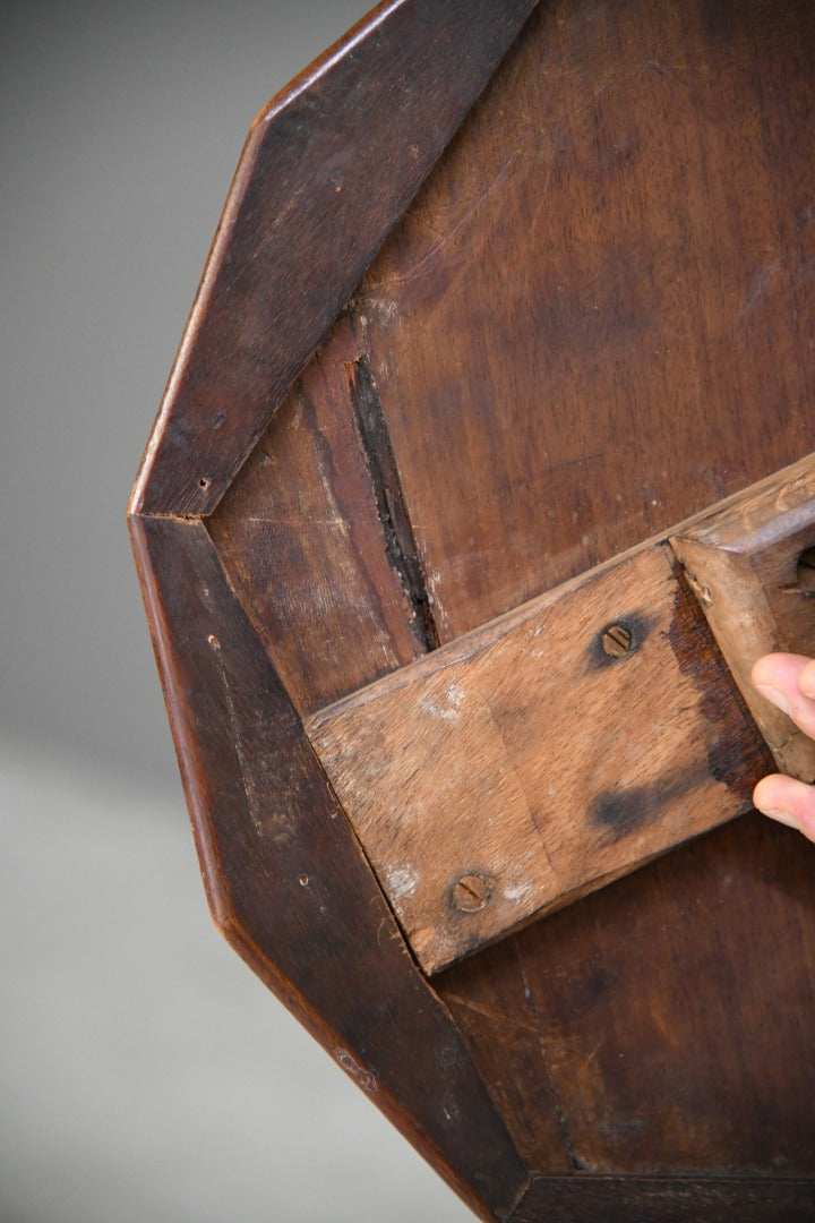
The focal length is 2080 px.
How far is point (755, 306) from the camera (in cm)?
58.7
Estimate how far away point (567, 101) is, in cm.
56.4
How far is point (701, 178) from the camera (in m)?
0.576
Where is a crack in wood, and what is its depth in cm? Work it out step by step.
Location: (389, 499)
Endpoints: (355, 360), (429, 651)
Size in the image = sqrt((429 - 355)^2 + (651 - 360)^2) = 300 px
Physical size: about 8.3 cm
Depth = focal length * physical size / size in the image = 2080 * 8.3 / 300 = 57.5 cm
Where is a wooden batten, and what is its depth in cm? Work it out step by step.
Location: (534, 758)
Endpoints: (372, 864), (703, 643)
Size in the image = sqrt((703 - 372)^2 + (864 - 643)^2) = 398 px
Physical size: about 11.1 cm
Depth = focal length * physical size / size in the image = 2080 * 11.1 / 398 = 58.0 cm
